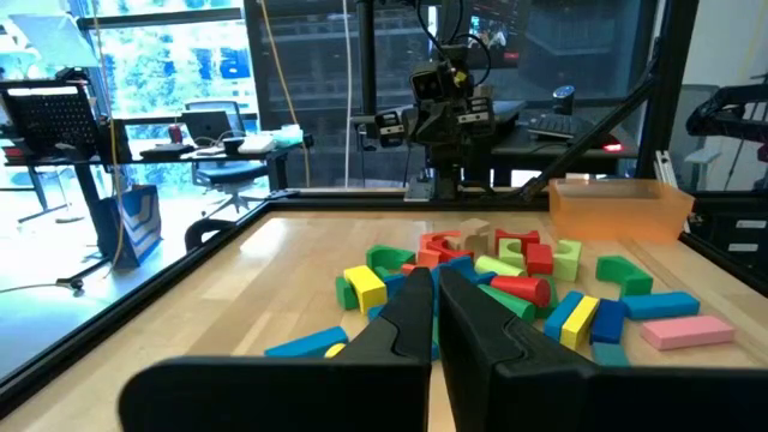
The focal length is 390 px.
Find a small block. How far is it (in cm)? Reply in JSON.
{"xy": [673, 334], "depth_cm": 35.6}
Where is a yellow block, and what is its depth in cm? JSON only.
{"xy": [574, 330], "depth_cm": 35.3}
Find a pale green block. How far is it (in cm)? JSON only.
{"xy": [567, 256], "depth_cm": 48.5}
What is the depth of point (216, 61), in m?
3.103
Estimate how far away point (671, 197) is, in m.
0.615
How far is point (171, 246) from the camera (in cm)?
303.9
